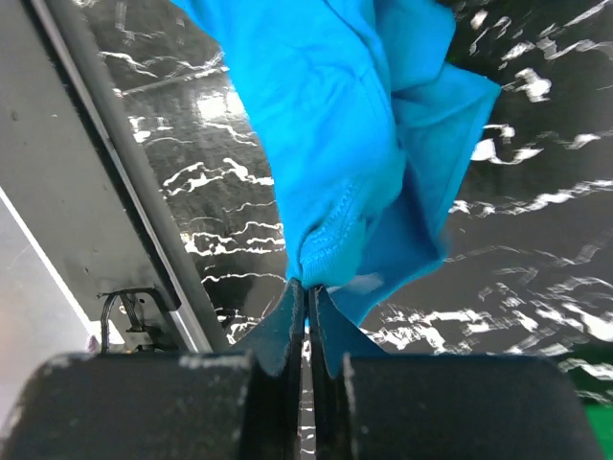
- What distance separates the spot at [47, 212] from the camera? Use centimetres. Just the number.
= 35.5
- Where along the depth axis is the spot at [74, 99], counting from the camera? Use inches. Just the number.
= 11.6
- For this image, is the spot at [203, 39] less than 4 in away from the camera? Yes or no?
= no
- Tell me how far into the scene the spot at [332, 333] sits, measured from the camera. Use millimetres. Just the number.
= 88
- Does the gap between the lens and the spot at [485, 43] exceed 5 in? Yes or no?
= yes
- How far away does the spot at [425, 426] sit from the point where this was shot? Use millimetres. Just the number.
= 30
